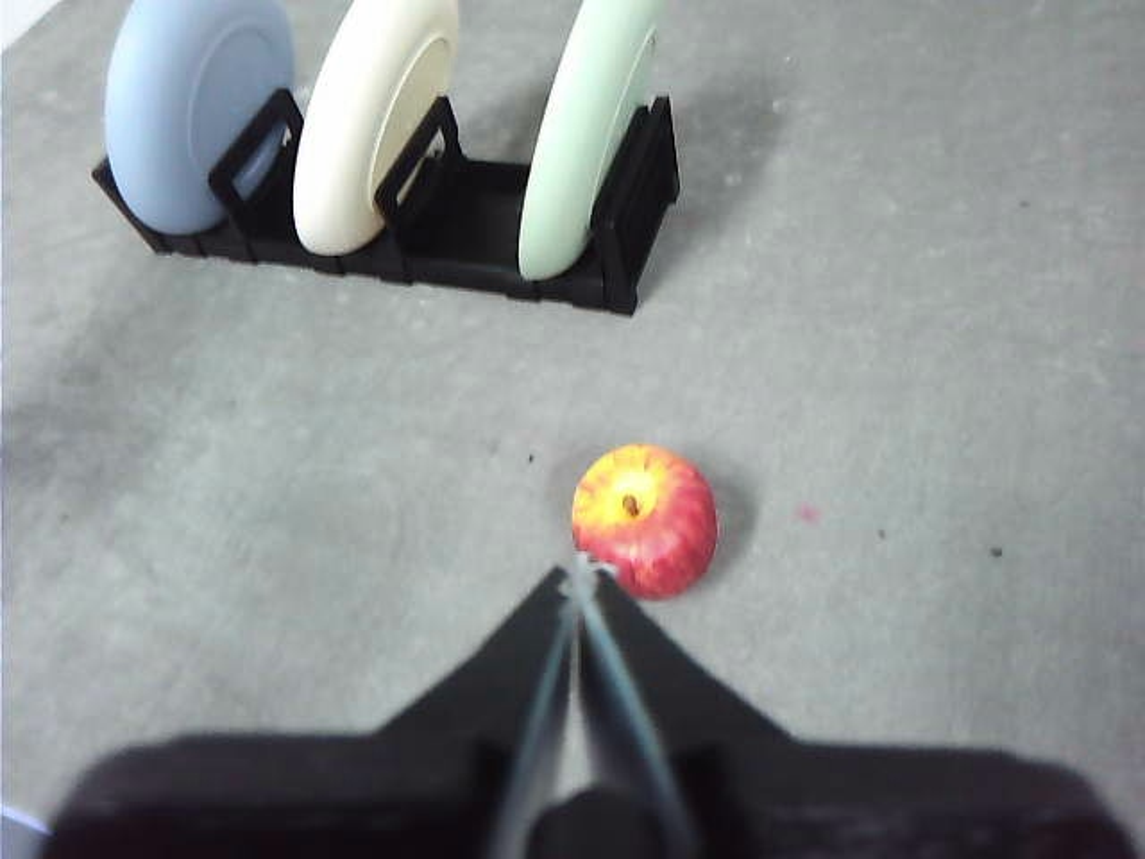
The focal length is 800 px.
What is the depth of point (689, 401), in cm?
47.4
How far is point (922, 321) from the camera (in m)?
0.473
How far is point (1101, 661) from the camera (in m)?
0.359
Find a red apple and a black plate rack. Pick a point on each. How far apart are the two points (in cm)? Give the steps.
Red apple: at (644, 519), depth ≈ 37.2 cm
Black plate rack: at (432, 215), depth ≈ 58.9 cm
Gap across the image ≈ 24.2 cm
Depth gap = 58.9 − 37.2 = 21.7 cm
Distance = √(gap across the image² + depth gap²) = √(24.2² + 21.7²) = 32.5 cm
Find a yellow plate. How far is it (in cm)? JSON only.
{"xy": [373, 122], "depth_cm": 44.8}
